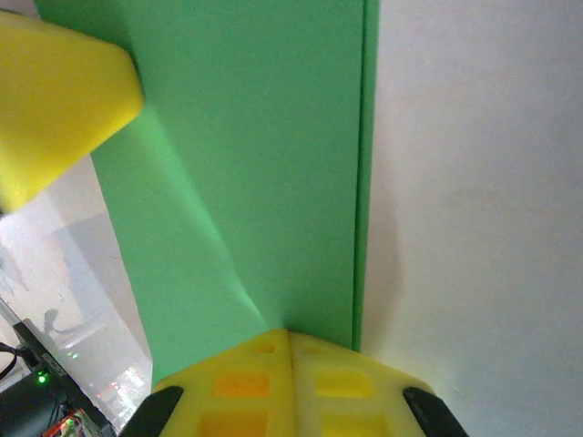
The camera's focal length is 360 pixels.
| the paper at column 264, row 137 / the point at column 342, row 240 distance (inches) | 1 |
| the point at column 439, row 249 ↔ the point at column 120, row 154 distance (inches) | 3 |
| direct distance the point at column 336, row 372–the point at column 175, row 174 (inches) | 2 |
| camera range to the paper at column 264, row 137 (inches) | 3 |
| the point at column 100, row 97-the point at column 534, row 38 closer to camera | point at column 534, row 38 |
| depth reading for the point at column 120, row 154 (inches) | 4 |
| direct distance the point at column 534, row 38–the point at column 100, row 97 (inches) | 3 |
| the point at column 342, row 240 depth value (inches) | 3 |
